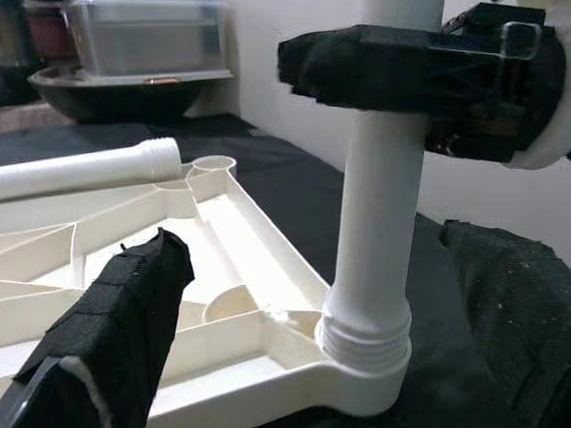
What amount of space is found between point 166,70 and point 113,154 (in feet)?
1.28

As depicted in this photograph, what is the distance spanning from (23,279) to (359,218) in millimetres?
280

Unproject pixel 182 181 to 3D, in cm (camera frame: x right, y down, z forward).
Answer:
(-11.5, -3.7, 45.9)

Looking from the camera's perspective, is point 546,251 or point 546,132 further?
point 546,132

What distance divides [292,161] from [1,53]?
0.77m

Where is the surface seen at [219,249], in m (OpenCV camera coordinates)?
(-0.058, 0.031, 0.360)

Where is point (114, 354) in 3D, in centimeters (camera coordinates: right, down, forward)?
(-2.7, 2.2, 6.6)

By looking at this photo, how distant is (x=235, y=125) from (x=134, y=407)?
2.463 feet

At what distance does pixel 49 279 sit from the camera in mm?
331

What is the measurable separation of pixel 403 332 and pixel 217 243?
194 millimetres

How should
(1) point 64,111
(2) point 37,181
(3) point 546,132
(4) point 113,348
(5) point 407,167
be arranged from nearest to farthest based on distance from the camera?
(4) point 113,348
(3) point 546,132
(5) point 407,167
(2) point 37,181
(1) point 64,111

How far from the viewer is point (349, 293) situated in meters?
0.21

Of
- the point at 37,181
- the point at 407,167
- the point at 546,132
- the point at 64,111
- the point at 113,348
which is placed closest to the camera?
the point at 113,348

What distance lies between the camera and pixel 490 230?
9.3cm

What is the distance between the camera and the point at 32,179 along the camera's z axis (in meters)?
0.40

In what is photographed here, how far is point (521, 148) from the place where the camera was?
5.92 inches

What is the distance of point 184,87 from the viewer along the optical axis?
2.556ft

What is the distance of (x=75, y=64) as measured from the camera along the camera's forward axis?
80.4cm

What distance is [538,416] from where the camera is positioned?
6.8 centimetres

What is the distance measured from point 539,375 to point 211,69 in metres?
0.83

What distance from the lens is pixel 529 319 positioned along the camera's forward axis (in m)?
0.07

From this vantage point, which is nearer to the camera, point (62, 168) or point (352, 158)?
point (352, 158)

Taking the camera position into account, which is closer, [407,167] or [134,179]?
[407,167]
